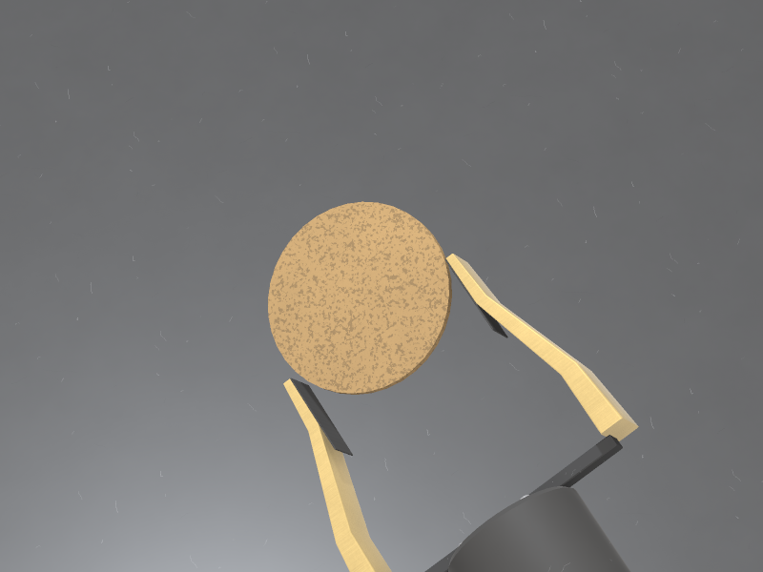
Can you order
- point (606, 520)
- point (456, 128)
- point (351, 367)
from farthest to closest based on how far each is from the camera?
point (456, 128) → point (606, 520) → point (351, 367)

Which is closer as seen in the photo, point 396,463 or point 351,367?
point 351,367

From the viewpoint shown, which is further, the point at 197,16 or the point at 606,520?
the point at 197,16

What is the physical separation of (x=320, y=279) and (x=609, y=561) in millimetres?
197

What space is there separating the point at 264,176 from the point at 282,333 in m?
1.01

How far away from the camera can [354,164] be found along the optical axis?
2.16 m

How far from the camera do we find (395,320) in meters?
1.13

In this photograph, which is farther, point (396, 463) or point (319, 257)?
point (396, 463)

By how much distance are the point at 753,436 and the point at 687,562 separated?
13.1 cm

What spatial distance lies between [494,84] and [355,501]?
3.676ft

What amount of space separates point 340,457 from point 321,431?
0.02 metres

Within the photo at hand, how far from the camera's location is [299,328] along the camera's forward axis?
115.0 centimetres

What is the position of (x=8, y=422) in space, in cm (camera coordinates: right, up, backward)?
(-30.6, -11.2, -201.8)

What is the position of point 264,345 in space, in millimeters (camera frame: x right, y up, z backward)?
(-97, -50, -2054)

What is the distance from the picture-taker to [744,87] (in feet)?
7.21

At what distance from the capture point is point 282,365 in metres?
2.04

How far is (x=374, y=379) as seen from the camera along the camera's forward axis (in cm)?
113.1

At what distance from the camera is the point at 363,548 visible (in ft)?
3.64

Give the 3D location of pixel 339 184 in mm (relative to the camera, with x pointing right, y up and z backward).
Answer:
(-37, 89, -2150)

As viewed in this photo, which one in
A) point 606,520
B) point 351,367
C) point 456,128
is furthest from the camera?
point 456,128

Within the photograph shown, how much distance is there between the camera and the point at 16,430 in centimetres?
201.3

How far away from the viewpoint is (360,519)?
3.700ft

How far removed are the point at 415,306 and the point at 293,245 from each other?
0.230 ft
